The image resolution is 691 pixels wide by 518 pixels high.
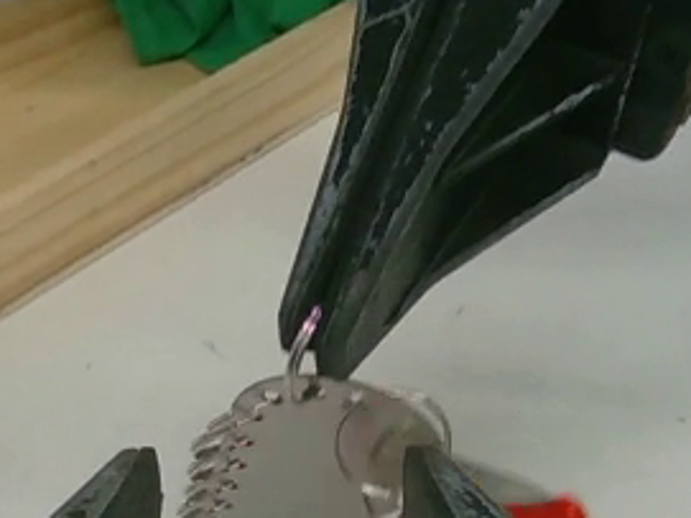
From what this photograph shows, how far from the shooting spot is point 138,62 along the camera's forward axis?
2.222ft

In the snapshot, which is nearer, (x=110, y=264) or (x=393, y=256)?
(x=393, y=256)

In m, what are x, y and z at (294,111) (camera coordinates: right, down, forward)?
(-0.030, -0.085, 0.583)

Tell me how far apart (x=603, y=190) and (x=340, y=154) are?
37.1 cm

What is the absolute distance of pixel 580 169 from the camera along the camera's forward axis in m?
0.203

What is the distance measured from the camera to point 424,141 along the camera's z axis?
0.163 m

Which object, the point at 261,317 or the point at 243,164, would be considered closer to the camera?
the point at 261,317

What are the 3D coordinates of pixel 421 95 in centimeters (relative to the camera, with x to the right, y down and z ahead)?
(1.2, -2.6, 16.3)

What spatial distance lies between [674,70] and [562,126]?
0.023 m

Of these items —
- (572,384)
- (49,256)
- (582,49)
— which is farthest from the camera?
(49,256)

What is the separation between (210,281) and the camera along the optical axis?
1.601 feet

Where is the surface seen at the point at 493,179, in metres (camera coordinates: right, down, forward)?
(0.029, -0.015, 0.197)

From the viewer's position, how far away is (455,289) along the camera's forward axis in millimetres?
464

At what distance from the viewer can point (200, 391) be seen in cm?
42.8

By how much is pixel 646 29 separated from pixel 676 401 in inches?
9.54

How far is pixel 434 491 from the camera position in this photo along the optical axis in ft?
0.393

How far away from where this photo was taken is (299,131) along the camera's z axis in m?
0.589

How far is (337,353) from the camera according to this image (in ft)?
0.559

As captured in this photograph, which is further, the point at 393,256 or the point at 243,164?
the point at 243,164

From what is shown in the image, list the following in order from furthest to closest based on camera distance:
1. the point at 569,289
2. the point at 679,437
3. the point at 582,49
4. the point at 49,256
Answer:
1. the point at 49,256
2. the point at 569,289
3. the point at 679,437
4. the point at 582,49

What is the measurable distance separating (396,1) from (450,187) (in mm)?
34

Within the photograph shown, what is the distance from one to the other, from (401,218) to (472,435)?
243 mm

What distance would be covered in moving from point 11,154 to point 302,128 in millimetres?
177
